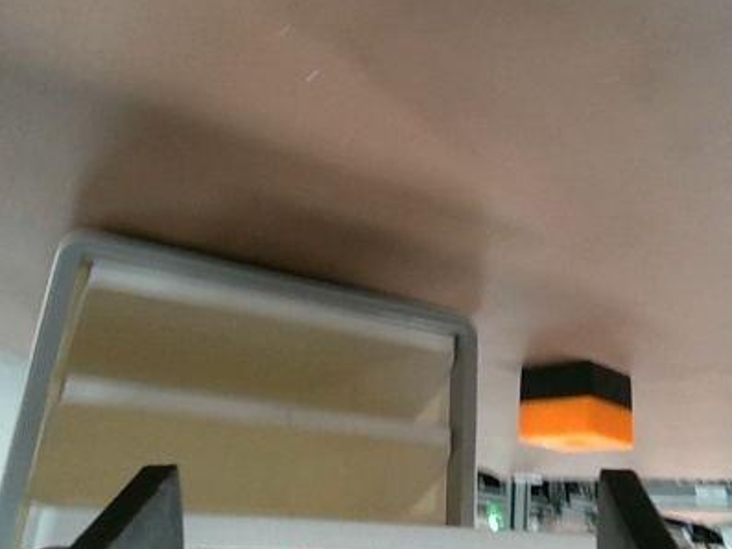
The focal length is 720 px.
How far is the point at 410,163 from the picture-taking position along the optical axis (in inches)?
12.58

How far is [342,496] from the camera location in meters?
0.470

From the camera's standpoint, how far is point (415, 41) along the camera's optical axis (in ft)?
0.789

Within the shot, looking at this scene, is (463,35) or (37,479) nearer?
(463,35)

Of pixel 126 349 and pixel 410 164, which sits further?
pixel 126 349

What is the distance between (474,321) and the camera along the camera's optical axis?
0.536 m

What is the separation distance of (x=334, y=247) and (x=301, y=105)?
151 millimetres

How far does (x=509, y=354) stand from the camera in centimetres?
61.6

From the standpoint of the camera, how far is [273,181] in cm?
35.5

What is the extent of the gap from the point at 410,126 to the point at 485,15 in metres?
0.074

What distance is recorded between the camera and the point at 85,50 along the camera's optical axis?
0.886ft

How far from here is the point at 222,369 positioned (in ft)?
1.491

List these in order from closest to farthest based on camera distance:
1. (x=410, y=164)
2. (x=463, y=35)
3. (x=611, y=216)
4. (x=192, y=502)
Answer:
(x=463, y=35), (x=410, y=164), (x=611, y=216), (x=192, y=502)

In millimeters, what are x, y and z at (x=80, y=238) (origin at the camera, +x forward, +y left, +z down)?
(426, 163, -21)

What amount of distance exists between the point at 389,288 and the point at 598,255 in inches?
5.95

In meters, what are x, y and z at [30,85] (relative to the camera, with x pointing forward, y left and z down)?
(0.299, 0.136, -0.077)

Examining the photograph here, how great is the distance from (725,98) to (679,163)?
1.89 inches

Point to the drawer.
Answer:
(393,537)
